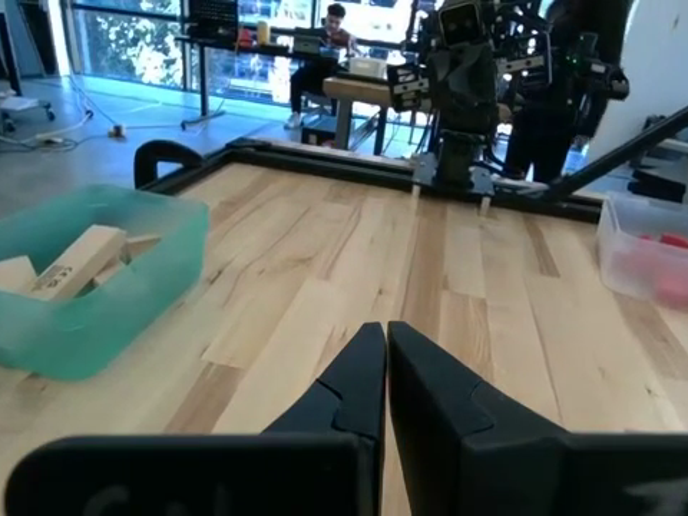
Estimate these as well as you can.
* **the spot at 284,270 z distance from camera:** 469 millimetres.
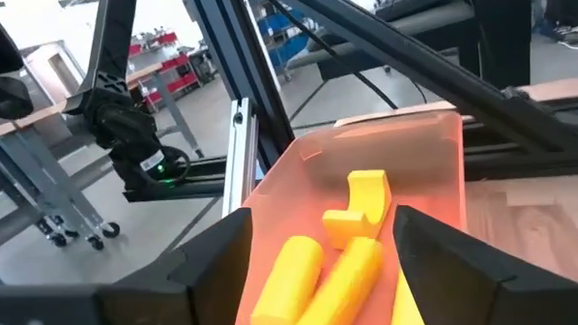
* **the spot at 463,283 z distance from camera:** 69 millimetres.
